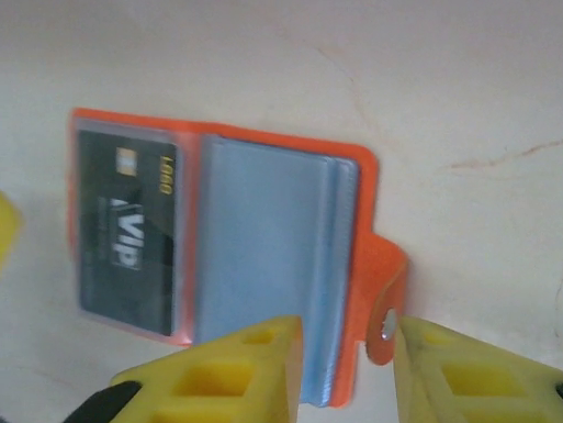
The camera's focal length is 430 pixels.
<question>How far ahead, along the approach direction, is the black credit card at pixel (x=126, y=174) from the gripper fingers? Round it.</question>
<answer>Approximately 10 cm</answer>
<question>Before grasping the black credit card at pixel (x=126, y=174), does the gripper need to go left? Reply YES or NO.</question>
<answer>YES</answer>
